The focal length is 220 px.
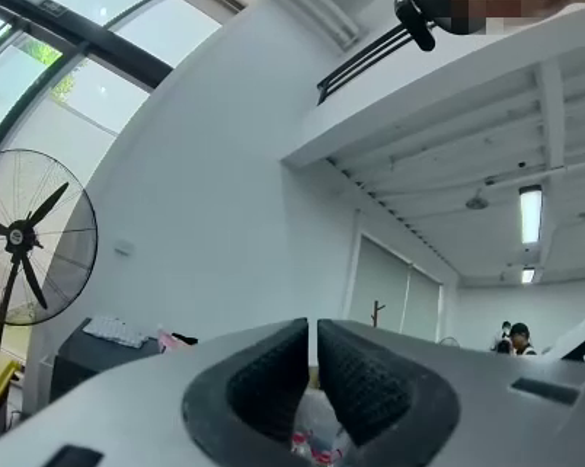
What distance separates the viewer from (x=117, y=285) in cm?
117.9

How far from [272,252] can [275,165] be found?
78.1 centimetres

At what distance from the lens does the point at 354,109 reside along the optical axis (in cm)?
125.3

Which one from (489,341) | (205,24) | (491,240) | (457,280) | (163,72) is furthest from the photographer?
(457,280)

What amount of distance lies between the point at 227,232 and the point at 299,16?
322.8cm

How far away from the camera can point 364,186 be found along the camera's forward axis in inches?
96.20

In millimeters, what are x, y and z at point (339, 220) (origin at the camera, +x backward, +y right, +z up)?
(-2335, 511, 138)

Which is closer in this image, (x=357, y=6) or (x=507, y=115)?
(x=507, y=115)

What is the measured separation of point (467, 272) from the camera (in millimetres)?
4224

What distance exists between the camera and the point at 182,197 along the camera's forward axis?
4.799 feet

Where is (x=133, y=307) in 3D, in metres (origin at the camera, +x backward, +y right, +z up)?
(-1.225, -1.003, -0.485)

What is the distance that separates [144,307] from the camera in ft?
4.15

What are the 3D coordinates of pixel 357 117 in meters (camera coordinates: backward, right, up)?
(-1.240, 0.409, 0.742)

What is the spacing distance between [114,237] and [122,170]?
435 millimetres

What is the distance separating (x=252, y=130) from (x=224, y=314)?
1.53 metres

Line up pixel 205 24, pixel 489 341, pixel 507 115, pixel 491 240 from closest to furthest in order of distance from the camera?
pixel 507 115
pixel 205 24
pixel 491 240
pixel 489 341

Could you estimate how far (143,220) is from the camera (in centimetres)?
130.3

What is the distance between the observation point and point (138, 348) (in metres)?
0.81

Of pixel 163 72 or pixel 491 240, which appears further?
pixel 491 240

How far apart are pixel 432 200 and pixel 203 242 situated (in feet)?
7.94

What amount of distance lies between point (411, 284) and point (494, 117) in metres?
2.85

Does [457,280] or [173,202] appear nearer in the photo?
[173,202]

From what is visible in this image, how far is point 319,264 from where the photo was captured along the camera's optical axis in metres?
2.13
